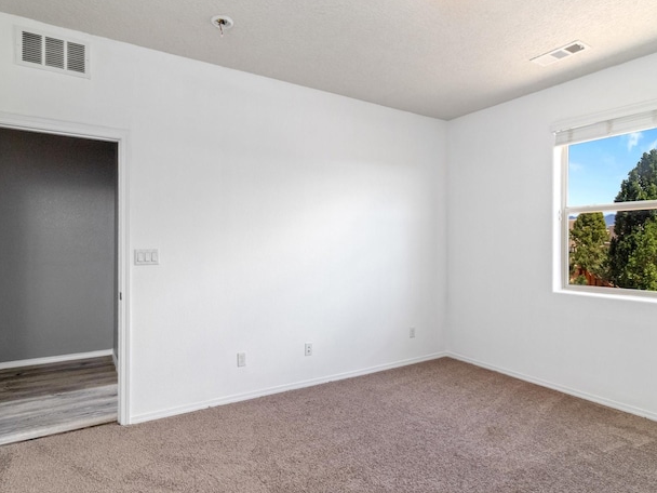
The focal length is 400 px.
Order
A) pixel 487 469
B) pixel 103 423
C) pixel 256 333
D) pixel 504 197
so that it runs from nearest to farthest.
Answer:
pixel 487 469
pixel 103 423
pixel 256 333
pixel 504 197

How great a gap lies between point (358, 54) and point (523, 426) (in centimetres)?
295

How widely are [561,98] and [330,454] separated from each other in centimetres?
347

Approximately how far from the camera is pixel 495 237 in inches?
163

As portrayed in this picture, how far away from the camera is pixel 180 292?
3.02 meters

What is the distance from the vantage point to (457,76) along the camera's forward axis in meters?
3.35

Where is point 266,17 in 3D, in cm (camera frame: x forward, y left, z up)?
(247, 39, 143)

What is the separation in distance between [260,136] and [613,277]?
3241mm

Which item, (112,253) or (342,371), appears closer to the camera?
(342,371)

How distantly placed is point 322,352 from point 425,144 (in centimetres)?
255

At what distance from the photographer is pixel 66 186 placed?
4.43m

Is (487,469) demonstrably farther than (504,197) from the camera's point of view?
No

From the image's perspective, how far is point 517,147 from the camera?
3.92m

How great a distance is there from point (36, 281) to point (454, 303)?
15.3 feet

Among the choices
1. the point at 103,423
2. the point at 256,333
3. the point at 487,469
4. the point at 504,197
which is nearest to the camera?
the point at 487,469

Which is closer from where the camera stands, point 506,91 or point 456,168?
point 506,91

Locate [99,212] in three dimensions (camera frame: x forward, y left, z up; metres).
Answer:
(4.61, 2.68, 0.40)

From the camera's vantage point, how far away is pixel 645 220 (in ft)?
10.6

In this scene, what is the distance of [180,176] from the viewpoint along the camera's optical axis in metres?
3.01

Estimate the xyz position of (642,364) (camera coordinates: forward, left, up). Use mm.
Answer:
(3065, -2381, -898)

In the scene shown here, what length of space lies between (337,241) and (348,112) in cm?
126

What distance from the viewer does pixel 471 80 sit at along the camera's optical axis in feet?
11.3

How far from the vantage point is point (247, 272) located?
3.33 meters
